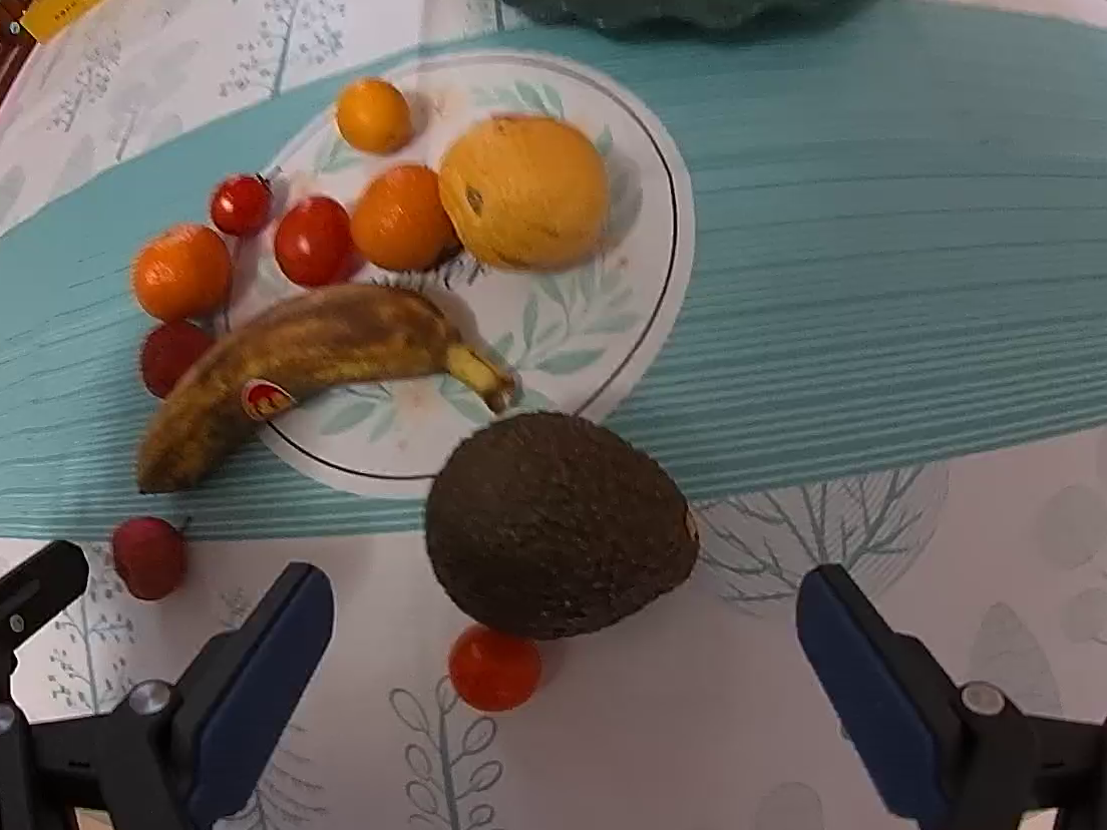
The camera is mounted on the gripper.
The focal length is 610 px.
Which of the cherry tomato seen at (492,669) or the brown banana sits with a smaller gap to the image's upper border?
The brown banana
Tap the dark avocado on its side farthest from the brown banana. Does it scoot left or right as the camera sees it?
Left
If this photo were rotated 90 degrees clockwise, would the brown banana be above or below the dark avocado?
Above
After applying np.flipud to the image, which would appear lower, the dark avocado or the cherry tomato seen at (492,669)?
The dark avocado
